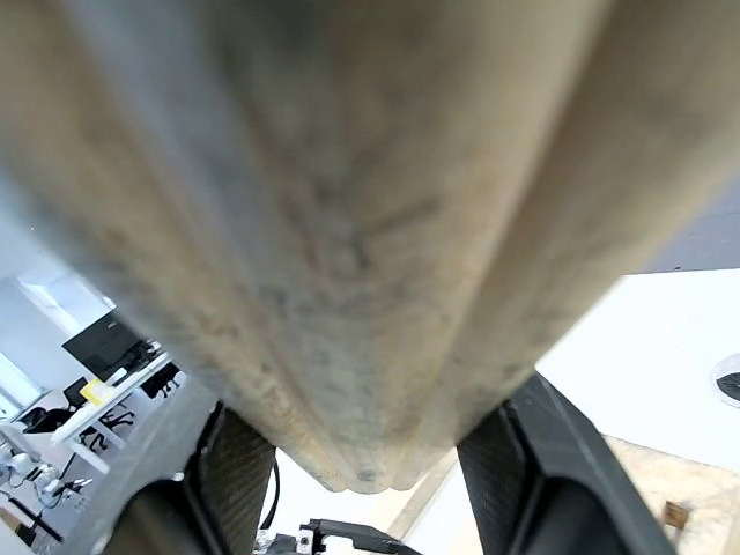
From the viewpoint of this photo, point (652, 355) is 32 centimeters away.
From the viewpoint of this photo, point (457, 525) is 30 centimeters away.
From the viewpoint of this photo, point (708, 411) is 26 centimeters away.
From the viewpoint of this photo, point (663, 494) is 22 centimeters away.
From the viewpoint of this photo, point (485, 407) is 6 centimeters away.
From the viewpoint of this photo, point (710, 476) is 21 centimeters away.
